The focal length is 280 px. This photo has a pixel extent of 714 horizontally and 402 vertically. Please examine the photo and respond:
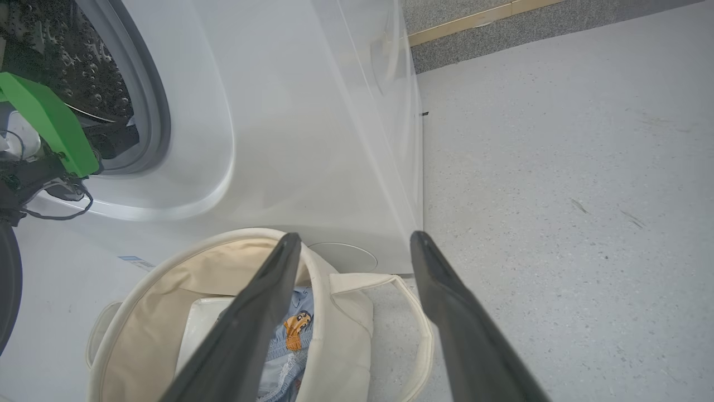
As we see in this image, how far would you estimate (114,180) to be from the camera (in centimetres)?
36.1

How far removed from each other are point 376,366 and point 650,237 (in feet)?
1.410

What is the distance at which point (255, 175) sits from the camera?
27.9 cm

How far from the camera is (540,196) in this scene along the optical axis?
0.465m

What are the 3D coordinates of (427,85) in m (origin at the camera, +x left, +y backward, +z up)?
(-0.216, -0.791, 0.335)

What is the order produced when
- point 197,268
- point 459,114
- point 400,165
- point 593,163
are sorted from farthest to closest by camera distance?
point 459,114
point 593,163
point 197,268
point 400,165

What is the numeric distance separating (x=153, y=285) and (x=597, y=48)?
102.6 centimetres

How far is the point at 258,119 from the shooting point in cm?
22.1

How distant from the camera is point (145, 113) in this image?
0.830ft

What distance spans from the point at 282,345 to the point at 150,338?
19.8 centimetres

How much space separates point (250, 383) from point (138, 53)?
10.09 inches

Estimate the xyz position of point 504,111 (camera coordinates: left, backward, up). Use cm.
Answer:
(-34.5, -61.7, 20.4)

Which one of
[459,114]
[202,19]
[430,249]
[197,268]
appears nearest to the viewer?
[430,249]

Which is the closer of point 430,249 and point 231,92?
point 430,249

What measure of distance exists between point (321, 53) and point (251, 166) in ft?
0.455

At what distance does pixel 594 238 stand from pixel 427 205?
260 millimetres

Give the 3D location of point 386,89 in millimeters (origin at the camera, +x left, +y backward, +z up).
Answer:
(-39, -313, 128)

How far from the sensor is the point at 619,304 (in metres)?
0.338

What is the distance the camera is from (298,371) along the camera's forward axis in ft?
0.993

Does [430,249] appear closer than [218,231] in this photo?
Yes

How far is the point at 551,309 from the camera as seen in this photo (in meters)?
0.364

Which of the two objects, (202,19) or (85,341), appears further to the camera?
(85,341)

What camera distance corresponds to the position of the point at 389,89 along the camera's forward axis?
12.83 inches
